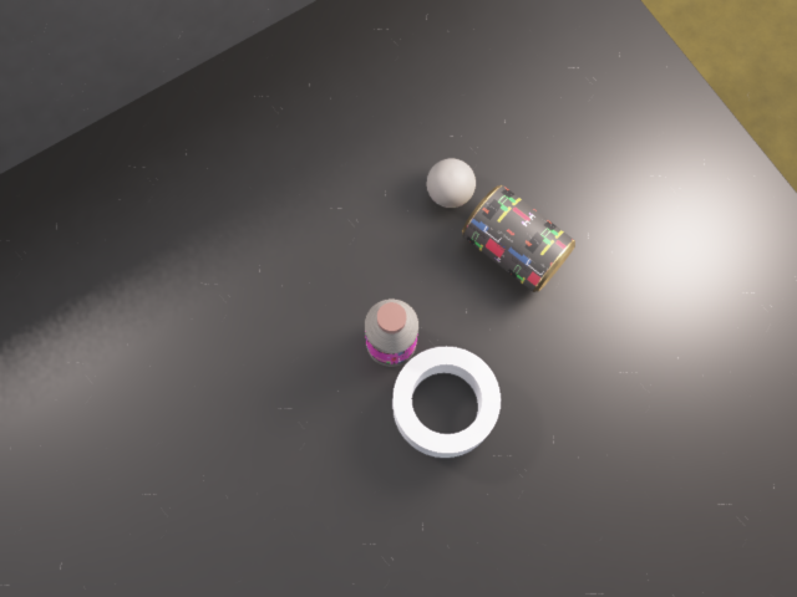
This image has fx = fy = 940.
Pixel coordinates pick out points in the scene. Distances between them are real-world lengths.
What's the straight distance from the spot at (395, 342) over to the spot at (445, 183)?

About 20cm.

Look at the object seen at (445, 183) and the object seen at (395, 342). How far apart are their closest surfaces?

About 14cm.

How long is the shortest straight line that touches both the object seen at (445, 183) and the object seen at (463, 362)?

About 17cm.

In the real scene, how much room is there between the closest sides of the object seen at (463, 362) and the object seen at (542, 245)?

About 10cm.

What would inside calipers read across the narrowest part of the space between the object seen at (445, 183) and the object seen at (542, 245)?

About 2cm.

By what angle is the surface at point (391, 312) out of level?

About 0°.

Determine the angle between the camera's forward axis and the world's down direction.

About 16°.

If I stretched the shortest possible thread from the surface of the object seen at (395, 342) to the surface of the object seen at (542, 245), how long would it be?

About 11cm.

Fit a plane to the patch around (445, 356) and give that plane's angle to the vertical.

About 90°.

